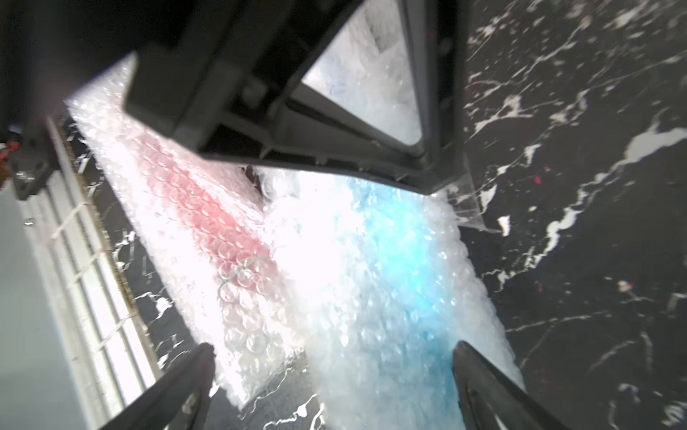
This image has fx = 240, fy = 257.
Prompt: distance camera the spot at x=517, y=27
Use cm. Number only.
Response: 15.1

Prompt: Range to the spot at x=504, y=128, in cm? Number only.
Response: 14.8

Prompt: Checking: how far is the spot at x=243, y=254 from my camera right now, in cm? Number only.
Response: 13.7

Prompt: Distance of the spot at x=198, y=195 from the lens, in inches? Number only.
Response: 5.8

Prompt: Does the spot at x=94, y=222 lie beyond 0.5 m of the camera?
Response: No.

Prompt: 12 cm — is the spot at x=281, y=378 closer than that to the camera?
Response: No.

